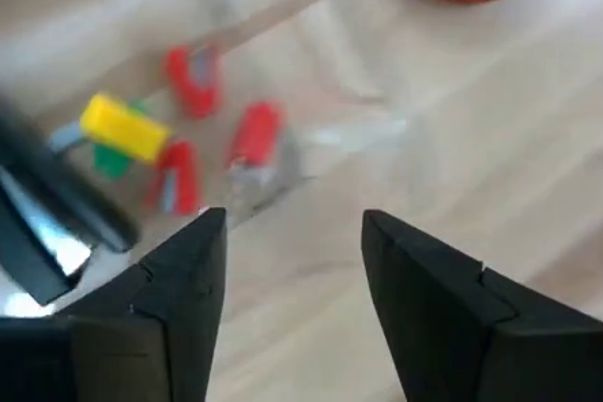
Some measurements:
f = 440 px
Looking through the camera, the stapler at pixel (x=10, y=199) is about 20.0 centimetres away.
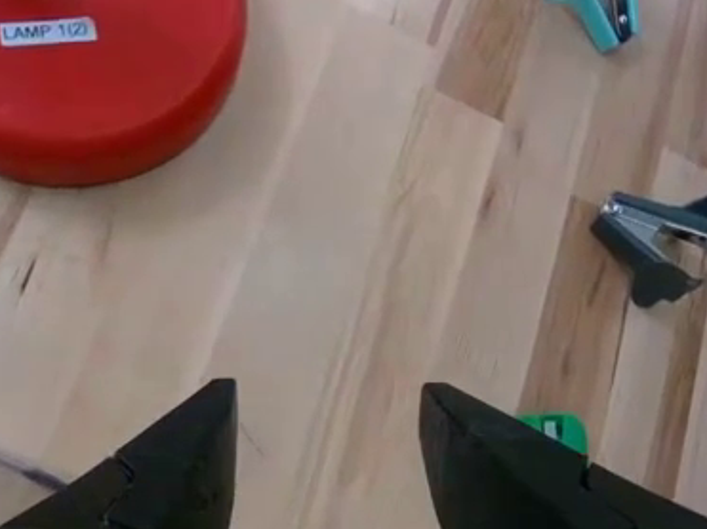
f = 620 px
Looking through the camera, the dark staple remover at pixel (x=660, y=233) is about 29.0 centimetres away.
